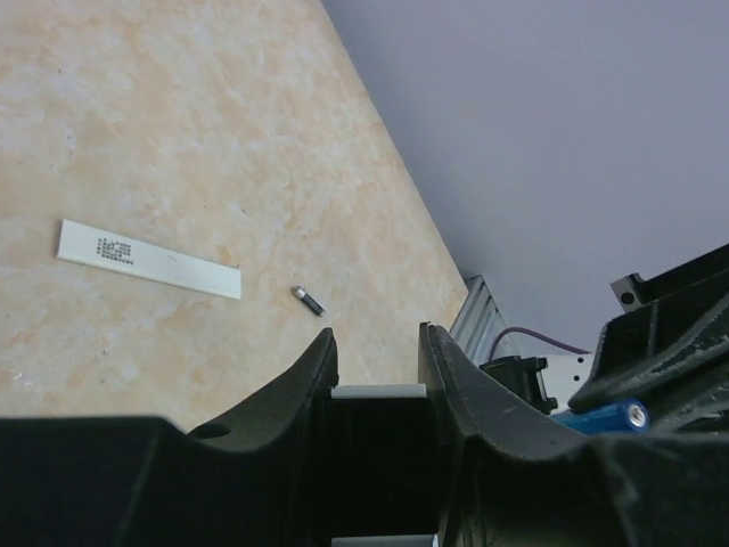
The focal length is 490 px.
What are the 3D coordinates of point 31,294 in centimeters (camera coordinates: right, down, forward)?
(-21.1, 1.3, 31.8)

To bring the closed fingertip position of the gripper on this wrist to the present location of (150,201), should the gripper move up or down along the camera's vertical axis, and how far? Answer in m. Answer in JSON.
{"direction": "up", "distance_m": 0.078}

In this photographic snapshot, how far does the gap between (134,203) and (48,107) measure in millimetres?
86

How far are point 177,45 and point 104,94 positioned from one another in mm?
114

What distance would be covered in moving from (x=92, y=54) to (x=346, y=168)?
323 millimetres

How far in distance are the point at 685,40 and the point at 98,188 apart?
0.709 meters

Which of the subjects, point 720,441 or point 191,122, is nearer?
point 720,441

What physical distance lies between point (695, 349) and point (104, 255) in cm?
36.1

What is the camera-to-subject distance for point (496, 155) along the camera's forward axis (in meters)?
0.792

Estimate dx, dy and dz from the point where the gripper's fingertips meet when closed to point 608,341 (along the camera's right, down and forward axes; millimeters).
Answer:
(100, 10, 60)

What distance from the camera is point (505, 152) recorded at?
2.571ft

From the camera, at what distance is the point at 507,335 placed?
3.038 ft

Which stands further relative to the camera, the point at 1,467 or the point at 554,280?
the point at 554,280

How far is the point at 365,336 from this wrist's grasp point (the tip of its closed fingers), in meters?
0.434

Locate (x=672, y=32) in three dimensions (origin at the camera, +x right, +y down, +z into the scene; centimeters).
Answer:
(40.5, -31.7, 62.3)

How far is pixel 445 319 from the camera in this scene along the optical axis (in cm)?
75.7

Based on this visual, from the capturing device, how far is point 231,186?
1.585ft

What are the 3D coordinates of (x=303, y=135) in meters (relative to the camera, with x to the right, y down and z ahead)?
(-0.073, -0.168, 0.601)

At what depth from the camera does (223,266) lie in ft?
1.453

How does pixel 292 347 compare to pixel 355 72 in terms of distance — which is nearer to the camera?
pixel 292 347

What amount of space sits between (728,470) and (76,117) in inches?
17.38

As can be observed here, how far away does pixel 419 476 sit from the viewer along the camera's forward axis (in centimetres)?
10.0

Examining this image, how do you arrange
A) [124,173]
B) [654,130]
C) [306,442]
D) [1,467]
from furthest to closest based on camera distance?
[654,130]
[124,173]
[306,442]
[1,467]

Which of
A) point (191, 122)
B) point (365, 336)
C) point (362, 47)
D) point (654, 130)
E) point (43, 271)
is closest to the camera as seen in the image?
point (43, 271)

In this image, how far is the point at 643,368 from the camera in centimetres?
16.7

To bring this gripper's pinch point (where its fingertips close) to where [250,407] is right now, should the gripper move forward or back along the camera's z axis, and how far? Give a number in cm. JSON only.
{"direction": "back", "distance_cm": 6.1}

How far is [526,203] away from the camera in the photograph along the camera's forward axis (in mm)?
805
